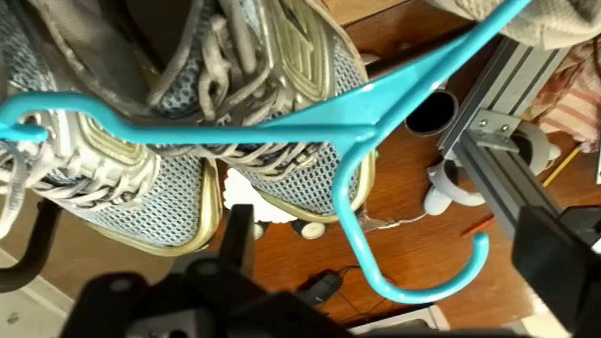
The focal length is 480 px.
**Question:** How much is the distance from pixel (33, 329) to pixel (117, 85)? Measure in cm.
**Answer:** 195.9 cm.

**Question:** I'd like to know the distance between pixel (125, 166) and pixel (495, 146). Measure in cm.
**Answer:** 60.4 cm.

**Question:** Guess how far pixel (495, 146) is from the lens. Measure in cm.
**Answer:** 71.5 cm.

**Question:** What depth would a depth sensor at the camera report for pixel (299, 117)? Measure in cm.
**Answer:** 18.2 cm.

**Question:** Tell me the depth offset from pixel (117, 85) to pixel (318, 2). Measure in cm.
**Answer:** 7.7 cm.

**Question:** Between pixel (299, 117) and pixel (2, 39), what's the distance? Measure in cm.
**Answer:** 11.3 cm.

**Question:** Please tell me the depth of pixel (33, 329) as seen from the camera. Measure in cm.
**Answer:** 179.2 cm.

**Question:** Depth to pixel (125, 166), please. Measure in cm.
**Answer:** 24.3 cm.

